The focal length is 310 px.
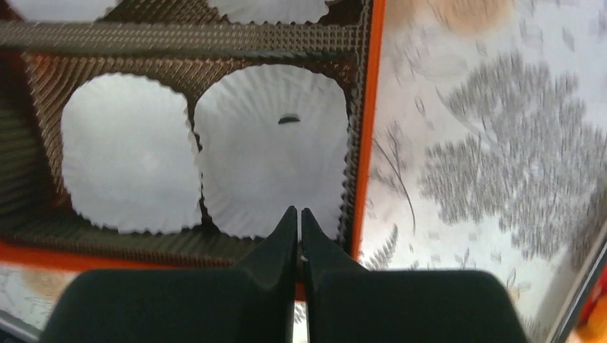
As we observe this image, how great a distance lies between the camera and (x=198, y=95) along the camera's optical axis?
159 millimetres

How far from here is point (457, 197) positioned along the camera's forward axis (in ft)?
0.55

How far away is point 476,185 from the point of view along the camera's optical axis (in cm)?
16.4

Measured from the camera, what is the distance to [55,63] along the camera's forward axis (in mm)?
170

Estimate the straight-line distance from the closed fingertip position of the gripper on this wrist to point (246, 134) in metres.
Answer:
0.05

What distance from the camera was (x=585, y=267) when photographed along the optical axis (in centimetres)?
15.6

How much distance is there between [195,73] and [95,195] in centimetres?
9.4

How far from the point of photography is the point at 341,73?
148 mm

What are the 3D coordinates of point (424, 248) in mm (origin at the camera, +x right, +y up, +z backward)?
(70, -43, -179)

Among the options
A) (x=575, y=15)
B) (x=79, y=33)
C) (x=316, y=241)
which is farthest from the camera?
(x=79, y=33)

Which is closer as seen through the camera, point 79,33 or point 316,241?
point 316,241

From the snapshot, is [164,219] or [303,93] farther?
[164,219]

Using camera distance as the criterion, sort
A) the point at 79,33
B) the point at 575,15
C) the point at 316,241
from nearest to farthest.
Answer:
the point at 316,241, the point at 575,15, the point at 79,33

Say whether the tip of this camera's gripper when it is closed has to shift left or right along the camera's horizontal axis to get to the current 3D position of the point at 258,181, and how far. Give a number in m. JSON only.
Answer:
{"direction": "left", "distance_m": 0.023}

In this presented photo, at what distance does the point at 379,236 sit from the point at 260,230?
6.9 centimetres

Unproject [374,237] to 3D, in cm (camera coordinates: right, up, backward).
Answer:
(4.1, -3.7, -18.2)

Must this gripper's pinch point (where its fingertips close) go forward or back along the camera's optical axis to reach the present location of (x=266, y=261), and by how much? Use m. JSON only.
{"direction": "back", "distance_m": 0.066}

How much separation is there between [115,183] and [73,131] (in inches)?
1.52

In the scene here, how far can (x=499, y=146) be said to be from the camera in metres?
0.16

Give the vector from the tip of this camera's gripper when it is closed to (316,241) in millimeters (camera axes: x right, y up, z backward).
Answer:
(6, -3, 49)

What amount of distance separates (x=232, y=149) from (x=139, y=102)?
2.28 inches

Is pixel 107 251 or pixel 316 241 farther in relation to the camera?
pixel 107 251

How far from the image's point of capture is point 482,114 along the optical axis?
0.500 feet

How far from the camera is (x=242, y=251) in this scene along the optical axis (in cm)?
16.0

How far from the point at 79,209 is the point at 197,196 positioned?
0.244 feet

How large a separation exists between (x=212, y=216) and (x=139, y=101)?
0.07 metres

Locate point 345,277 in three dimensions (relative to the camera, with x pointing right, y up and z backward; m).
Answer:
(0.004, -0.011, -0.033)
